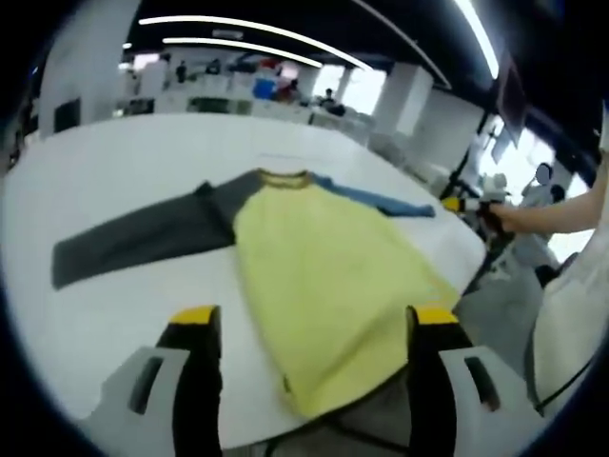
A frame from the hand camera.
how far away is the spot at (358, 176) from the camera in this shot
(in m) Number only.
0.64

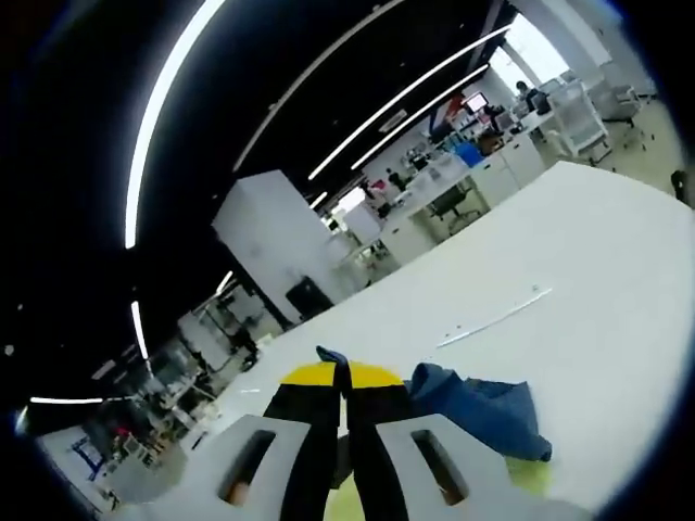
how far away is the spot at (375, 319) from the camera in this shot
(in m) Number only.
0.82

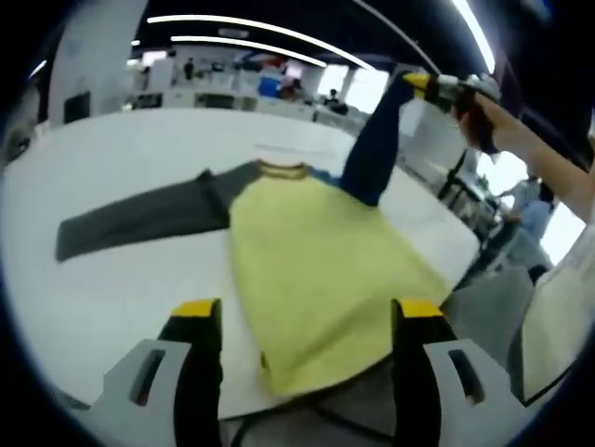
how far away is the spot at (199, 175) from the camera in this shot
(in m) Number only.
0.32

